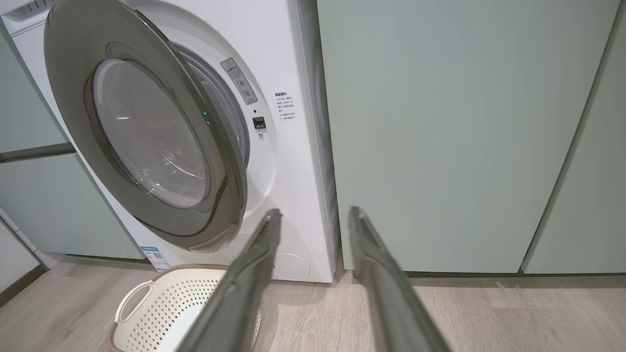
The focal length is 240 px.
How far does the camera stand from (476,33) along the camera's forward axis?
336 millimetres

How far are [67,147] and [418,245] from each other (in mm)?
899

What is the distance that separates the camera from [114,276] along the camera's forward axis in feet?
2.832

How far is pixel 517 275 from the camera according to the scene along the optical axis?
2.037ft

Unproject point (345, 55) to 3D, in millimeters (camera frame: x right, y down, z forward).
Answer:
(52, -193, 376)

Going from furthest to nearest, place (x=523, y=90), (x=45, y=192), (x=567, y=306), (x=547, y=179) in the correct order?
(x=45, y=192)
(x=567, y=306)
(x=547, y=179)
(x=523, y=90)

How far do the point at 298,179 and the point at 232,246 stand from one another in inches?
11.72

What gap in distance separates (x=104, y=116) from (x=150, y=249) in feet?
1.402

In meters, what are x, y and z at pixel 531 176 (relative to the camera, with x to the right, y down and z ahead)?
(0.404, -0.002, 0.429)

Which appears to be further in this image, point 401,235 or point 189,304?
point 189,304

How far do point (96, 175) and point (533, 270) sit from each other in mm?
1058

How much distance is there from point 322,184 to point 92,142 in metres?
0.527

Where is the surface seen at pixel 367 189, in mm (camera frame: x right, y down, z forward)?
(113, 26, 493)

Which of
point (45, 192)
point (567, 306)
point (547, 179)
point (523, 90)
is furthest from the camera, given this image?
point (45, 192)

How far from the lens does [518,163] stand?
1.377 ft

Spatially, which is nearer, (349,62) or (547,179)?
(349,62)

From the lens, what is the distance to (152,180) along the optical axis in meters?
0.583

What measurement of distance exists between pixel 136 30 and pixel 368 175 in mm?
434

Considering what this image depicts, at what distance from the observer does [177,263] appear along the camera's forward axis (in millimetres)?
742

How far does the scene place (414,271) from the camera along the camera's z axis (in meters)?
0.594

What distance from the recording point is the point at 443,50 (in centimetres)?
35.3

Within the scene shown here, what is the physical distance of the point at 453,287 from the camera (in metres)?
0.630

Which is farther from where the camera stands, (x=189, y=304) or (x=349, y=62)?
(x=189, y=304)
